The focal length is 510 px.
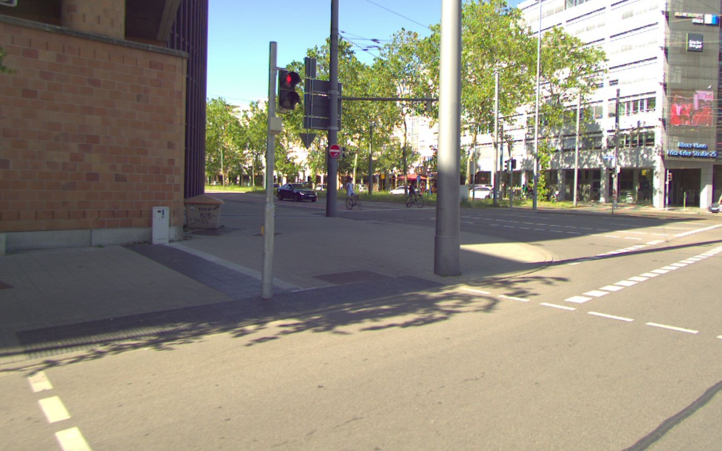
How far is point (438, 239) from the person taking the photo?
9449 mm

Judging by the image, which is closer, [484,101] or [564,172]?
[484,101]

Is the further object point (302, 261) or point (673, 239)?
point (673, 239)

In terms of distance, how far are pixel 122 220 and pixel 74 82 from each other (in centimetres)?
305

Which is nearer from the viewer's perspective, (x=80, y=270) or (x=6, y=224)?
(x=80, y=270)

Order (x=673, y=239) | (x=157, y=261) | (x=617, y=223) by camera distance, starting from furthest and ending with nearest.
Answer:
(x=617, y=223) → (x=673, y=239) → (x=157, y=261)

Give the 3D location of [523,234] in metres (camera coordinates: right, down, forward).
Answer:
(5.54, 0.27, 17.59)

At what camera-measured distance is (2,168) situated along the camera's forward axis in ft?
32.4

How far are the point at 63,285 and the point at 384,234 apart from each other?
9.56 metres

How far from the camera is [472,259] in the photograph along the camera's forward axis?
36.6ft

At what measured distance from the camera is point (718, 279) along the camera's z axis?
29.8 feet

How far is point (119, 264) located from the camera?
9015 millimetres

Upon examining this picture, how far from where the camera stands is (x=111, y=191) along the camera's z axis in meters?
11.3

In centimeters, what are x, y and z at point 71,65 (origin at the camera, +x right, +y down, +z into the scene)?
(-617, -327, 1052)

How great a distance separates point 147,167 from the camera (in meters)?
11.8

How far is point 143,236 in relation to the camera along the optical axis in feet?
38.8

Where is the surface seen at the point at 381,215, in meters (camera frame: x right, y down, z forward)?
(1.03, -0.49, 25.22)

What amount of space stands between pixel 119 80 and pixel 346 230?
792 centimetres

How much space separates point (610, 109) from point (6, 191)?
56.6m

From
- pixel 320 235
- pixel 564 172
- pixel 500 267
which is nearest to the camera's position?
pixel 500 267

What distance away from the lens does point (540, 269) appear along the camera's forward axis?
34.0 ft

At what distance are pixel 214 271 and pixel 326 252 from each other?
318 cm

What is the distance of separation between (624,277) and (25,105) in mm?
12024
